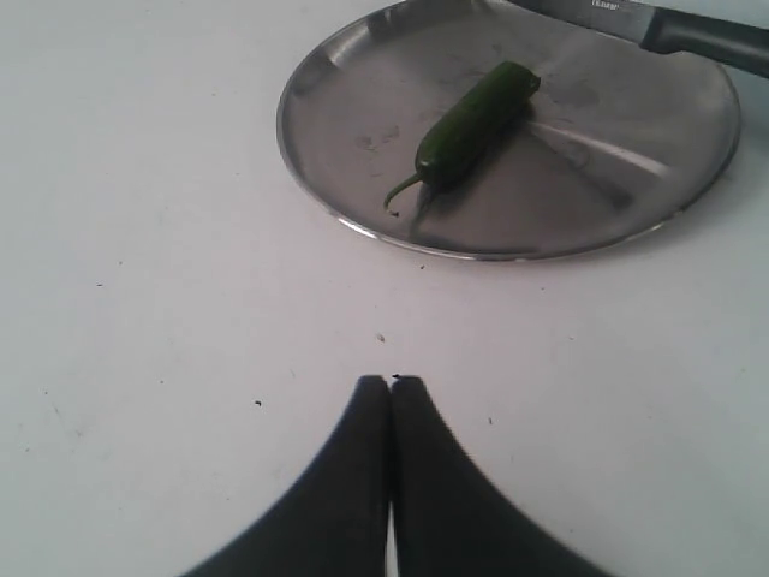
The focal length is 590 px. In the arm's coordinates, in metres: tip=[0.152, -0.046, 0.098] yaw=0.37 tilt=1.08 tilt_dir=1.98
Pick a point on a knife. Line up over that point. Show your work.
Knife: at (663, 30)
Where the gripper would land: (411, 568)
Gap right in the picture ~ 0.144 m
Gap up in the picture ~ 0.250 m
Picture right, in the arm's axes = (cos(yaw), sin(yaw)) = (cos(0.37), sin(0.37)) = (0.932, 0.362)
Picture up, in the arm's axes = (-sin(yaw), cos(yaw)) = (-0.362, 0.932)
Move = gap right * picture right + gap up * picture up = 0.144 * (0.932, 0.362) + 0.250 * (-0.362, 0.932) = (0.044, 0.285) m
New position = tip + move = (0.152, -0.046) + (0.044, 0.285) = (0.196, 0.239) m
Length of the move = sqrt(0.044**2 + 0.285**2) = 0.288 m
Lined up before the move (within 0.02 m)? 0.288 >= 0.02, so no
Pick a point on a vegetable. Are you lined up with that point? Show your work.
Vegetable: at (458, 138)
Where the gripper would land: (411, 568)
Gap right in the picture ~ 0.032 m
Gap up in the picture ~ 0.207 m
Picture right, in the arm's axes = (cos(yaw), sin(yaw)) = (cos(0.37), sin(0.37)) = (0.932, 0.362)
Picture up, in the arm's axes = (-sin(yaw), cos(yaw)) = (-0.362, 0.932)
Move = gap right * picture right + gap up * picture up = 0.032 * (0.932, 0.362) + 0.207 * (-0.362, 0.932) = (-0.045, 0.205) m
New position = tip + move = (0.152, -0.046) + (-0.045, 0.205) = (0.107, 0.159) m
Length of the move = sqrt((-0.045)**2 + 0.205**2) = 0.210 m
Lined up (within 0.02 m)? 0.210 >= 0.02, so no
